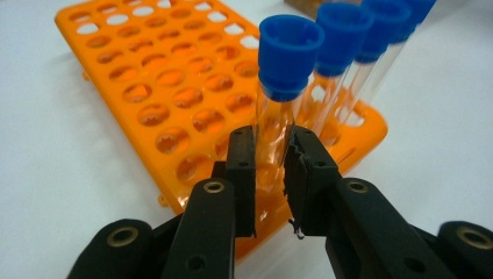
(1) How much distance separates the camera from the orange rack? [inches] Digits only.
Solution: 7.0
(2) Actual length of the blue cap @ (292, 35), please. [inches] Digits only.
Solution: 0.8
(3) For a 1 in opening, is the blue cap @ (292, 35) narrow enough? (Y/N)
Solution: Y
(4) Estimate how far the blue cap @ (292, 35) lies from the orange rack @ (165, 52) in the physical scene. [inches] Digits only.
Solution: 5.5
